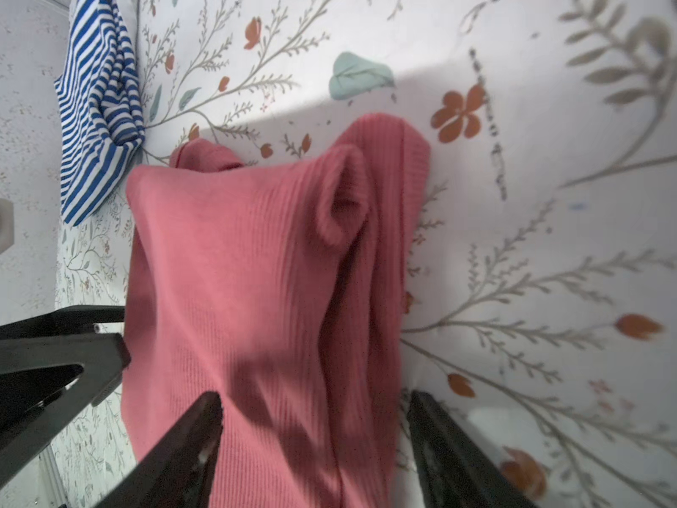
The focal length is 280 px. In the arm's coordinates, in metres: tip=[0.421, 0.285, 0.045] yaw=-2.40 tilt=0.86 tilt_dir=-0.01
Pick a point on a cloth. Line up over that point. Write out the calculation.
Cloth: at (97, 83)
Going straight down, the gripper lands at: (313, 409)
Offset right in the picture: about -0.223 m
Offset up in the picture: about 0.191 m
Picture right, in the arm's axes = (cos(yaw), sin(yaw)) = (cos(-2.40), sin(-2.40)) = (-0.737, -0.675)
Picture up, in the arm's axes = (-sin(yaw), cos(yaw)) = (0.675, -0.737)
Move = offset right * picture right + offset up * picture up = -0.223 * (-0.737, -0.675) + 0.191 * (0.675, -0.737) = (0.293, 0.010) m
Target = tip + move = (0.421, 0.285) + (0.293, 0.010) = (0.714, 0.295) m
Distance to move = sqrt(0.293^2 + 0.010^2) = 0.293 m
Lined up already (within 0.02 m)? 0.293 >= 0.02, so no
